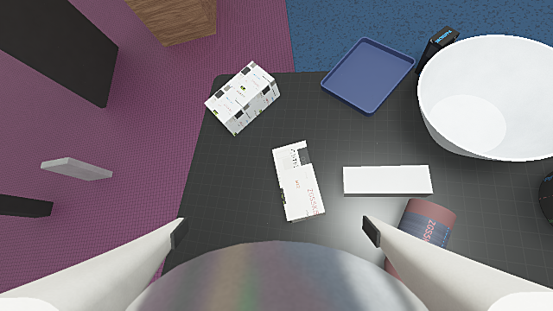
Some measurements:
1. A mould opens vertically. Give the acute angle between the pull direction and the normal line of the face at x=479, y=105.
0 deg
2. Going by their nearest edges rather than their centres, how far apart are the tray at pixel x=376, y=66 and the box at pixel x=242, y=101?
0.061 m
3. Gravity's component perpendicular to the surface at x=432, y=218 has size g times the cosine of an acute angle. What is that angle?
5 deg
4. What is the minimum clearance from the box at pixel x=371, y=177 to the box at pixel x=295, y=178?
0.026 m
